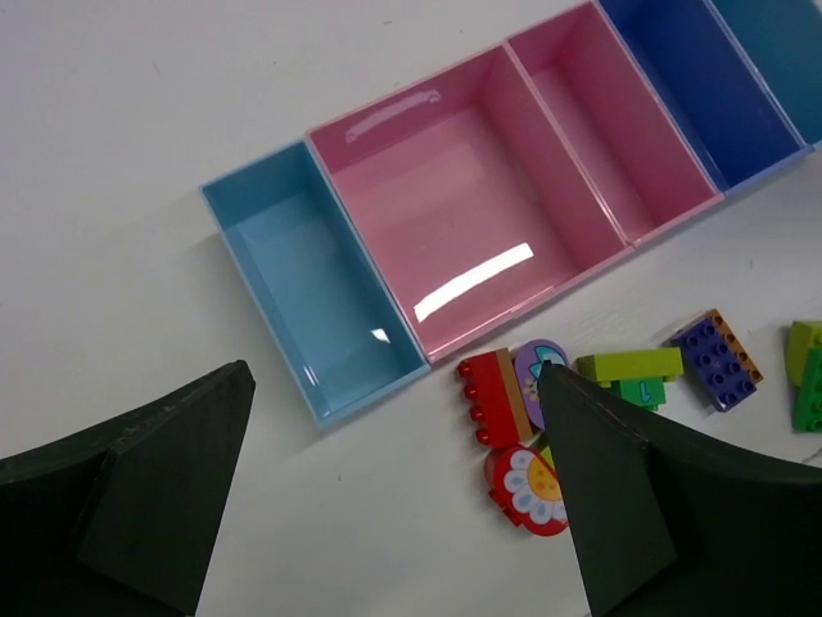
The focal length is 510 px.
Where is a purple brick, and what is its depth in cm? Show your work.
Location: (709, 356)
Edges: (688, 328), (740, 401)
Apparent size = √((740 − 688)² + (401 − 328)²) = 90 px
True size ≈ 6.2 cm
Depth = focal length × true size ÷ apparent size = 510 × 6.2 ÷ 90 = 35.1 cm
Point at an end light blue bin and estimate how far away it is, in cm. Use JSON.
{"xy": [349, 347], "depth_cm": 36.7}
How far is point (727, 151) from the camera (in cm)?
39.0
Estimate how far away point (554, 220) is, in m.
0.387
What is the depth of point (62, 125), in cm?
38.3
